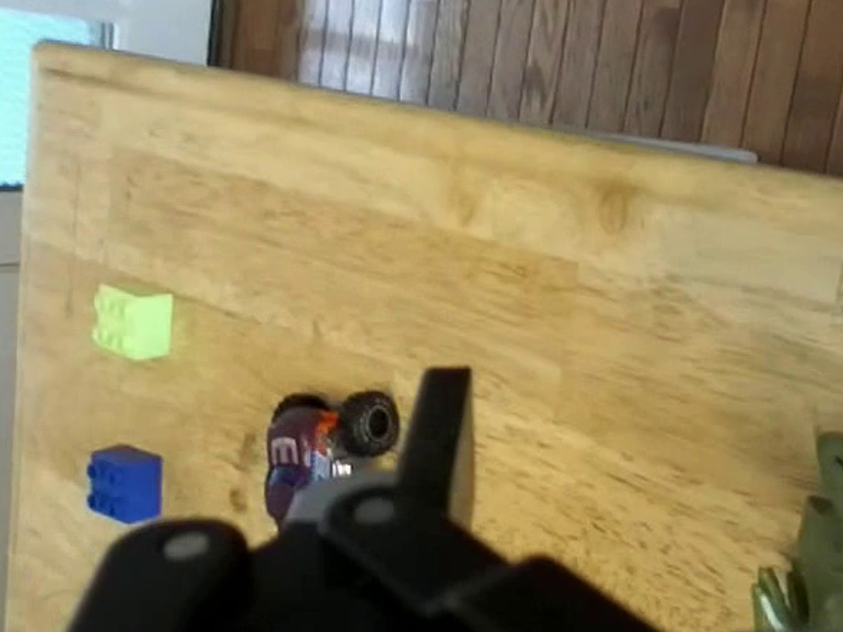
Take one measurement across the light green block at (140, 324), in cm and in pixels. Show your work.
Real size ≈ 3.7 cm
Edge pixels: (95, 320), (171, 327)
Size in the image = √((171 − 95)² + (327 − 320)²) = 76 px
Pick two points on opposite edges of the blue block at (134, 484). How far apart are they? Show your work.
Real size ≈ 3.5 cm
Edge pixels: (89, 484), (161, 484)
Size in the image = 161 − 89 = 72 px
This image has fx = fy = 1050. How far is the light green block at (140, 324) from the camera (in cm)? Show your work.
Distance from the camera = focal length × real size / size in the image = 1050 × 3.7 / 76 = 51.1 cm
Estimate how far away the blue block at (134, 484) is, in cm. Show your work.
Distance from the camera = focal length × real size / size in the image = 1050 × 3.5 / 72 = 51.0 cm
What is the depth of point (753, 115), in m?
1.331
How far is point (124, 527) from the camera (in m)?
0.561
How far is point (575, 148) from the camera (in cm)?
39.1
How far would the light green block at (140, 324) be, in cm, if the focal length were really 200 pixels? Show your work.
Distance from the camera = focal length × real size / size in the image = 200 × 3.7 / 76 = 9.7 cm
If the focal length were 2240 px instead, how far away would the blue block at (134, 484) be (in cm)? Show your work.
Distance from the camera = focal length × real size / size in the image = 2240 × 3.5 / 72 = 108.9 cm
